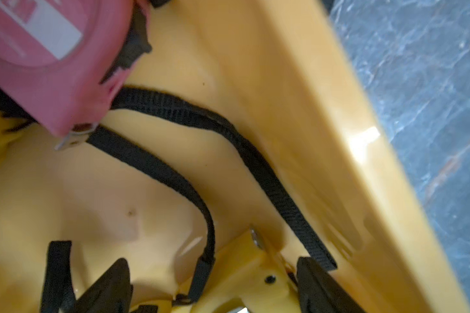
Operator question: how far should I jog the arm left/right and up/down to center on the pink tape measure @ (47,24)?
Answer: Left by 4.6 cm and up by 9.0 cm
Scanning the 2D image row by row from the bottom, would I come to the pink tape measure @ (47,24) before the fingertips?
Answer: No
